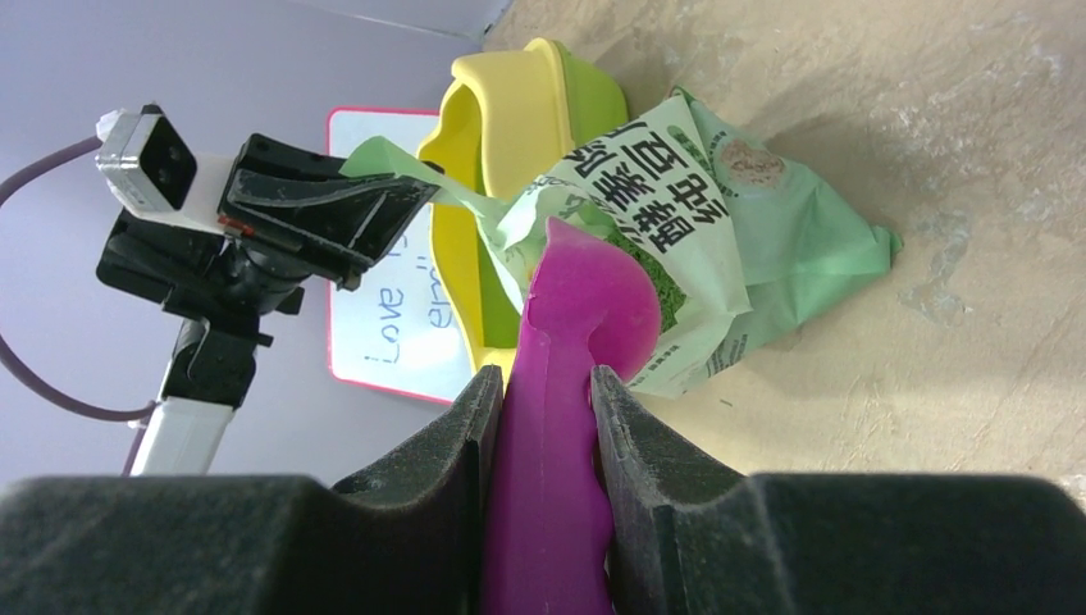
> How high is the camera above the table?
0.297 m
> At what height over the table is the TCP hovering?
0.235 m
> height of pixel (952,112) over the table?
0.000 m
